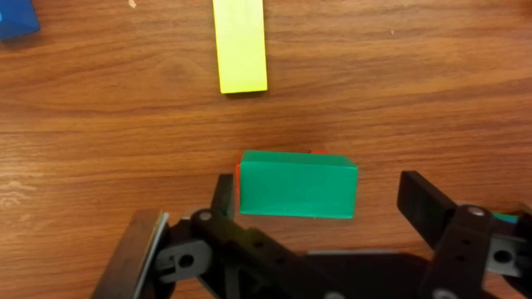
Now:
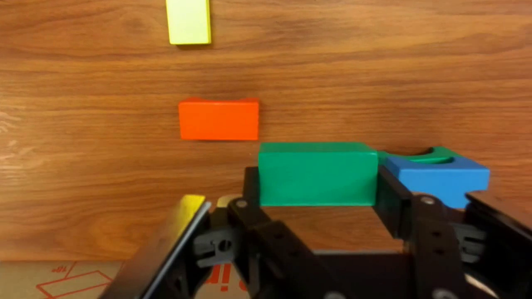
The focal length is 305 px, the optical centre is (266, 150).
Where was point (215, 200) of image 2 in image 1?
hidden
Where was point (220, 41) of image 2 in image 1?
[277, 86]
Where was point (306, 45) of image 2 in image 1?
[382, 87]
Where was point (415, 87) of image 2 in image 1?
[515, 129]
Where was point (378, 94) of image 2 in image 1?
[470, 140]
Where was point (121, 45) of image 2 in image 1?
[159, 97]
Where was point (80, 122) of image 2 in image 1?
[107, 189]
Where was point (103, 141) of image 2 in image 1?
[134, 210]
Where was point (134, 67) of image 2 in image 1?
[173, 121]
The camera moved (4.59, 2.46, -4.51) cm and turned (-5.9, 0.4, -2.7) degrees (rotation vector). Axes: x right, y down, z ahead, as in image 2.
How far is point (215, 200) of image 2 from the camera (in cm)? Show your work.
Match in image 1: hidden, so can't triangulate
Estimated depth ≈ 29.0 cm
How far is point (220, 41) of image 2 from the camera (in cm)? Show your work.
Match in image 1: (277, 86)
Lens distortion: small
Corrected for the turn = (277, 86) rotated by (5.9, -0.4, 2.7) degrees = (279, 53)
Shift in x = 279 - 220 = 59 px
Pixels from centre = 279 - 266 = 13 px
Depth = (focal length * move right - pixels from centre * move ahead) / shift = (305 * 4.59 - 13 * (-4.51)) / 59 = (1399.95 - (-58.63)) / 59 = 1458.58 / 59 = 24.7 cm
